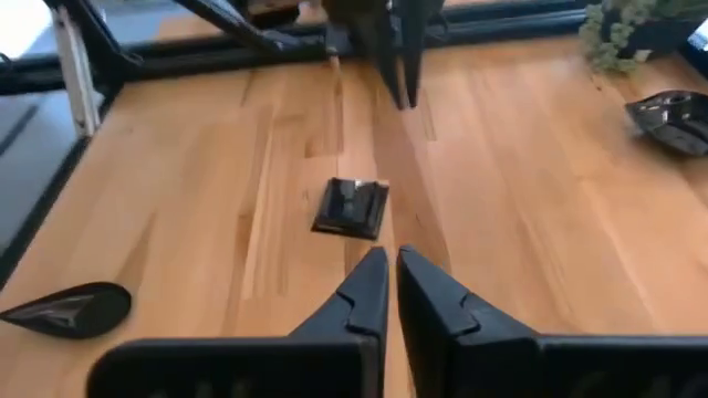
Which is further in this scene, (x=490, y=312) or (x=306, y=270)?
(x=306, y=270)

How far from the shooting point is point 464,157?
36.8 cm

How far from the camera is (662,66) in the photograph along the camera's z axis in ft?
1.379

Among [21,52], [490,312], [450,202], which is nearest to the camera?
[490,312]

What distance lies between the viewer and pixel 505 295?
10.97 inches

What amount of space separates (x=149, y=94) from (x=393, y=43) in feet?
1.406

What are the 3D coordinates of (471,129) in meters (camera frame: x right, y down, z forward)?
(0.122, -0.077, 0.391)

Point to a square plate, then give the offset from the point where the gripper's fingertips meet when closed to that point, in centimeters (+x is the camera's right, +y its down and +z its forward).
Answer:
(352, 207), offset (-1.8, -1.2, 23.0)

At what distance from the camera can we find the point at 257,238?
33.3 cm

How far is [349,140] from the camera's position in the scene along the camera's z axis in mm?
399

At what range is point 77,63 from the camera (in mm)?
438

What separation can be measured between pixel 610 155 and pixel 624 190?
0.044m

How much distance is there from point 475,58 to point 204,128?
1.177 feet

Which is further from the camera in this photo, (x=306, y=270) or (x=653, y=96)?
(x=653, y=96)

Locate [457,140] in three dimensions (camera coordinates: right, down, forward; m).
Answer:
(0.103, -0.063, 0.382)

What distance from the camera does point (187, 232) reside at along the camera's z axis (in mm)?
344

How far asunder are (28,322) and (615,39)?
631mm

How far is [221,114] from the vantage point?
44.9cm
